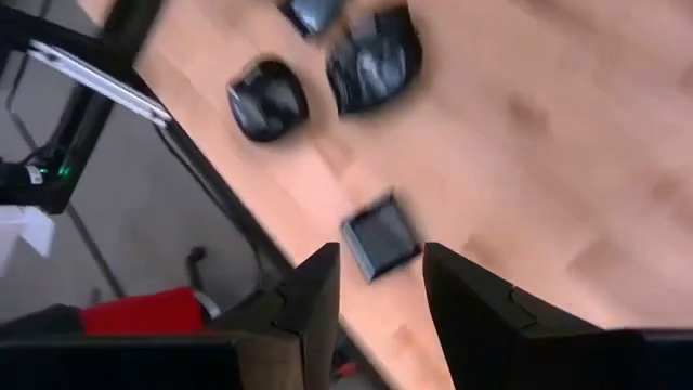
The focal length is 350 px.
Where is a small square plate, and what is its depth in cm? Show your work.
Pixel: (380, 238)
Edges: (364, 209), (398, 266)
Size in pixels = sqrt((398 - 364)^2 + (266 - 209)^2) = 66 px
Real size: about 6.0 cm
Depth = focal length * real size / size in pixels = 350 * 6.0 / 66 = 31.8 cm
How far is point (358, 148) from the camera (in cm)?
34.0
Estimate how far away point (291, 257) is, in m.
0.375
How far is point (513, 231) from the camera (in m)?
0.279
